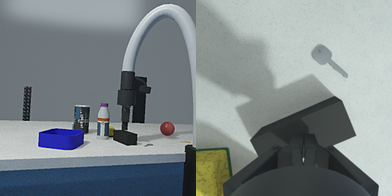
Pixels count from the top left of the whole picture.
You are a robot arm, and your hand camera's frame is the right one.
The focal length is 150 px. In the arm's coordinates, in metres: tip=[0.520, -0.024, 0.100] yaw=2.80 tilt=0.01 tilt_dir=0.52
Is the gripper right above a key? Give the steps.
Key: at (326, 58)
Where the gripper would land: (304, 140)
Gap right in the picture ~ 0.024 m
Gap up in the picture ~ 0.088 m
Picture right, in the arm's axes = (cos(yaw), sin(yaw)) = (cos(2.80), sin(2.80)) = (-0.942, 0.335)
Picture up, in the arm's axes = (-sin(yaw), cos(yaw)) = (-0.335, -0.942)
Move = gap right * picture right + gap up * picture up = 0.024 * (-0.942, 0.335) + 0.088 * (-0.335, -0.942) = (-0.052, -0.075) m
New position = tip + move = (0.520, -0.024) + (-0.052, -0.075) = (0.468, -0.099) m
Length of the move = sqrt((-0.052)**2 + (-0.075)**2) = 0.091 m
Lined up (within 0.02 m)? 0.091 >= 0.02, so no
